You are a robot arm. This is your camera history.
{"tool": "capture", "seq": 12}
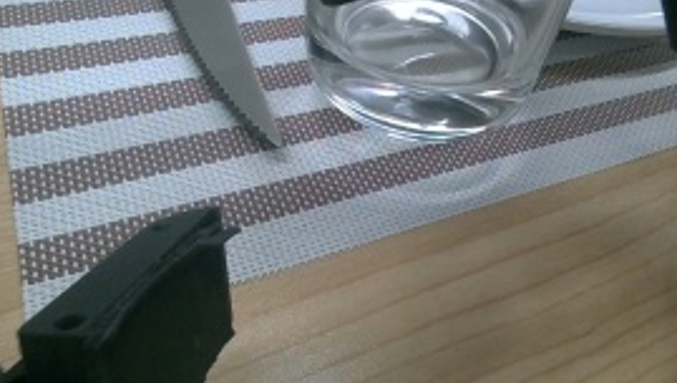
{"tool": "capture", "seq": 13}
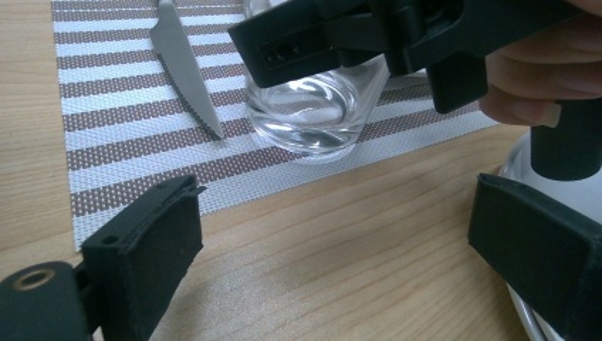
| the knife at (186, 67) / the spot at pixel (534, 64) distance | 16 cm |
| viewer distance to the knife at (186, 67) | 17 cm |
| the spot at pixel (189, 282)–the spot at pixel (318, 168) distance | 8 cm |
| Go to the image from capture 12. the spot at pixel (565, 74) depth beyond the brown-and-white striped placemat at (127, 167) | 4 cm |
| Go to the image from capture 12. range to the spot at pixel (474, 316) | 13 cm |
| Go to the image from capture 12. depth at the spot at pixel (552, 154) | 17 cm |
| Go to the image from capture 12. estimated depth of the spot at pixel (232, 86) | 16 cm |
